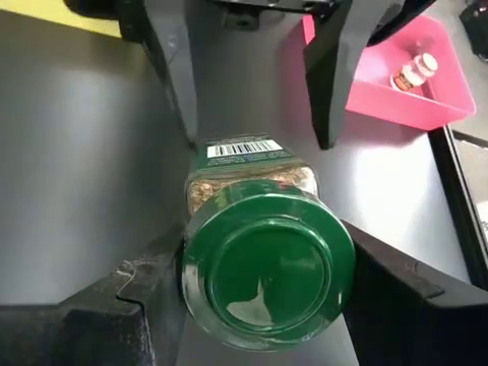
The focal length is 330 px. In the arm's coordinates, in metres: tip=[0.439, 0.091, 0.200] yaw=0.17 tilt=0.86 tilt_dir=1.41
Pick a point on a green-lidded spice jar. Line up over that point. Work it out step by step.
Green-lidded spice jar: at (269, 252)
Where the gripper would land: (267, 238)
Error right in the image ≈ -0.012 m
Error up in the image ≈ -0.012 m
Image right, in the arm's axes = (cos(yaw), sin(yaw)) = (cos(0.17), sin(0.17)) = (0.986, 0.169)
Image up, in the arm's axes = (-sin(yaw), cos(yaw)) = (-0.169, 0.986)
Move = error right · image right + error up · image up = -0.012 · (0.986, 0.169) + (-0.012) · (-0.169, 0.986) = (-0.010, -0.014) m
Goal = tip + move = (0.439, 0.091) + (-0.010, -0.014) = (0.429, 0.077) m
Length of the move = √((-0.010)² + (-0.014)²) = 0.017 m
Lined up to begin with (within 0.02 m)? 0.017 < 0.02, so yes
